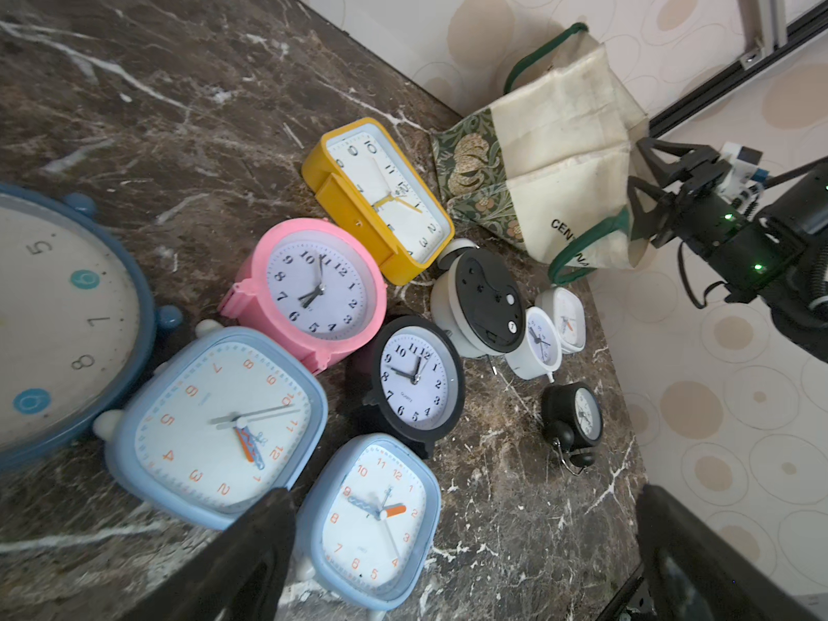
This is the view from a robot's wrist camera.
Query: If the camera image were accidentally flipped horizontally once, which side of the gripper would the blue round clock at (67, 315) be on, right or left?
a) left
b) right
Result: b
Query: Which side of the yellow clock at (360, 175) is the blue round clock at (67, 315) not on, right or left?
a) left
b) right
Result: b
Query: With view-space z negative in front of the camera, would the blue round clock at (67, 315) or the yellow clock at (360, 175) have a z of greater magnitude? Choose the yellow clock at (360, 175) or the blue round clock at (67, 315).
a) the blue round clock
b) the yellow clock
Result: b
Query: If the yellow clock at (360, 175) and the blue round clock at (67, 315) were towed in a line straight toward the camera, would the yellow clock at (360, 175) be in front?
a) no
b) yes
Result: a
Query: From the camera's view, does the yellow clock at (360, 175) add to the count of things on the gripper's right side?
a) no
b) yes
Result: a
